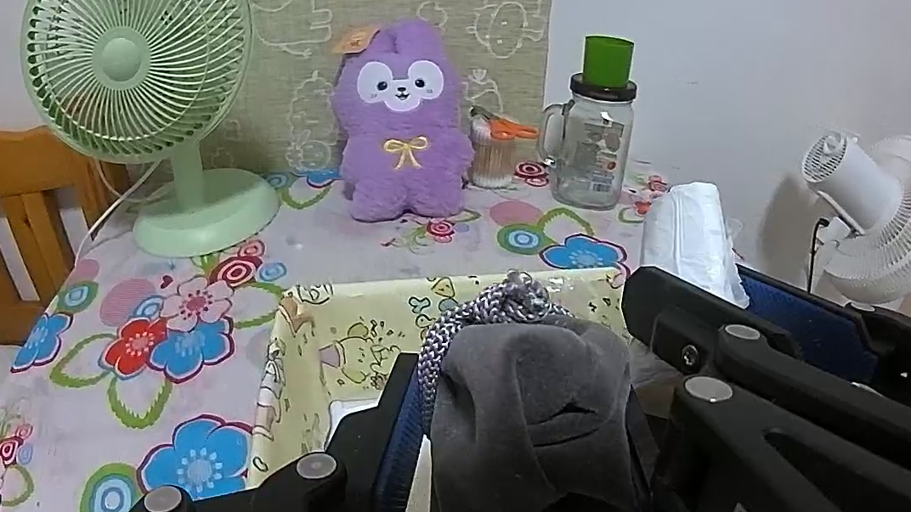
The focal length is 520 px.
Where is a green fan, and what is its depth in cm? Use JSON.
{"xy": [138, 65], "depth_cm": 31.2}
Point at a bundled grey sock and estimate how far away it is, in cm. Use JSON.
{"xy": [530, 446], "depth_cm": 7.2}
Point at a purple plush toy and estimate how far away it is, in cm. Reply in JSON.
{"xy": [403, 133], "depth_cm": 50.8}
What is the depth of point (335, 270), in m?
0.450
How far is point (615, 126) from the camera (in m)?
0.538
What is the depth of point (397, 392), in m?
0.094
